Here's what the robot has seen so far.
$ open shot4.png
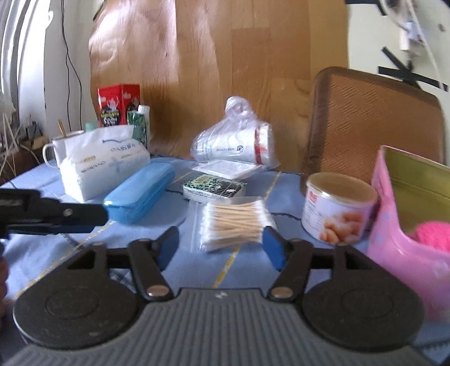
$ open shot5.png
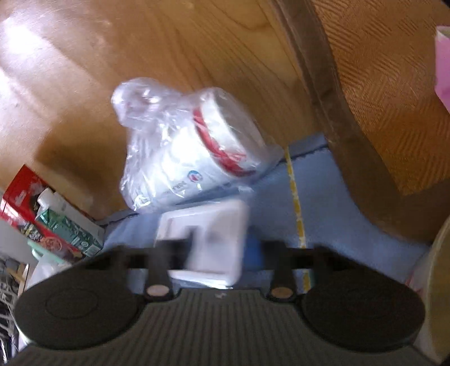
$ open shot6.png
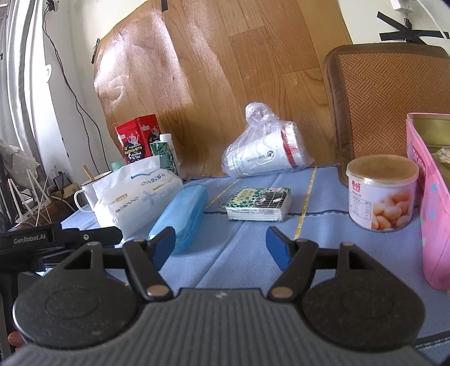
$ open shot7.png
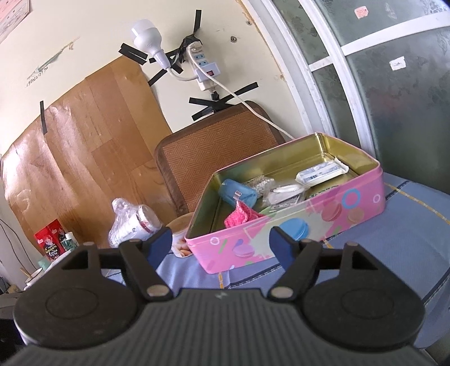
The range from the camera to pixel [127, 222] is 0.553 metres.
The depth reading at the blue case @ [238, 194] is 0.427 metres.
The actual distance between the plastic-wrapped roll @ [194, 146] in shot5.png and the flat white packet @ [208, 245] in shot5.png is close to 0.078 metres.
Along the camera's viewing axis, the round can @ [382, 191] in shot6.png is 0.146 metres out.
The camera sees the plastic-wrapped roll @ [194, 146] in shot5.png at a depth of 0.168 metres.
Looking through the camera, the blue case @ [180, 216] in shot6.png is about 0.252 metres away.
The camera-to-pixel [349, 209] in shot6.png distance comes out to 0.201 metres.
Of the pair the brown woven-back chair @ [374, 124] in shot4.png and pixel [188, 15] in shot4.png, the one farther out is pixel [188, 15] in shot4.png.
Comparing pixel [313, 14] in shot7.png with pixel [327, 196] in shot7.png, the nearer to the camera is pixel [327, 196] in shot7.png.
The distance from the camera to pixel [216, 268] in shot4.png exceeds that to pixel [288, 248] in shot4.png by 0.085 metres.
